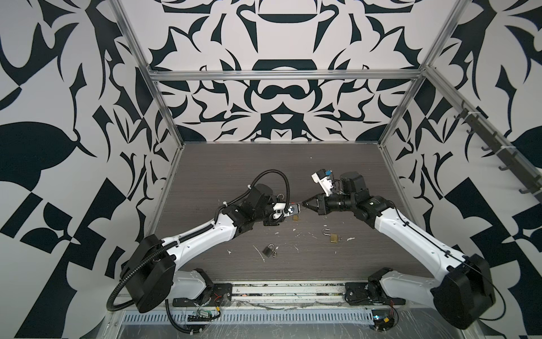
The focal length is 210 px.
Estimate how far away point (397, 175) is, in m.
1.164
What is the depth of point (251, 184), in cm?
63.6
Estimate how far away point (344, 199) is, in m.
0.669
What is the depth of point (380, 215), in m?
0.553
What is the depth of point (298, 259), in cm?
84.0
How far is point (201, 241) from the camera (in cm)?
49.4
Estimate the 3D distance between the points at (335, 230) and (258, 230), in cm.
32.7
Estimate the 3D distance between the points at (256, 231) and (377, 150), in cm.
84.3
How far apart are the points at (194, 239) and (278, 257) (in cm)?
45.7
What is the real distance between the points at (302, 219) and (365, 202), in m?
0.393
